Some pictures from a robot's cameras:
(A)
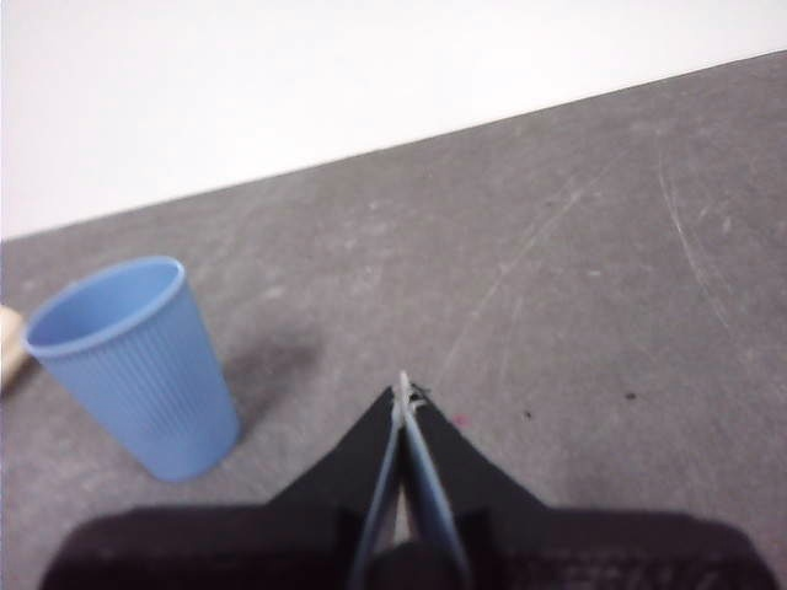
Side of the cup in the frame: left.
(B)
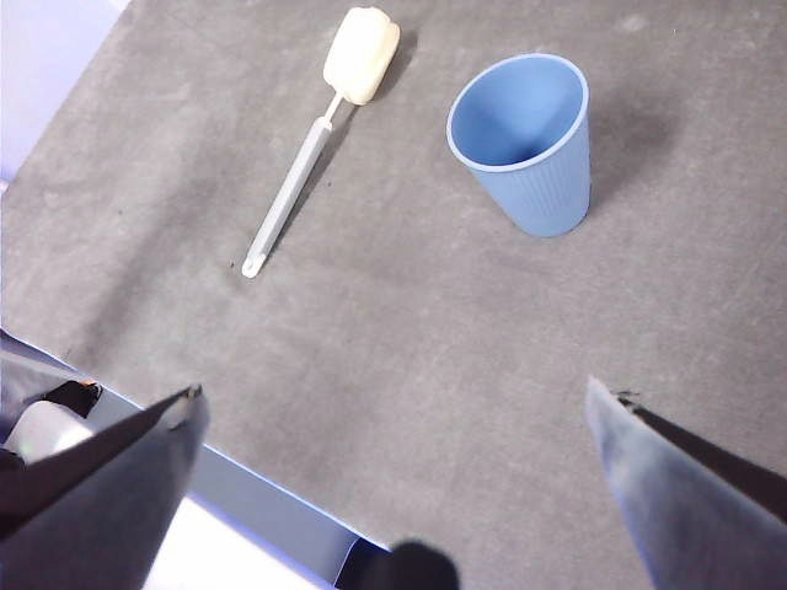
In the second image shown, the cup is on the right.
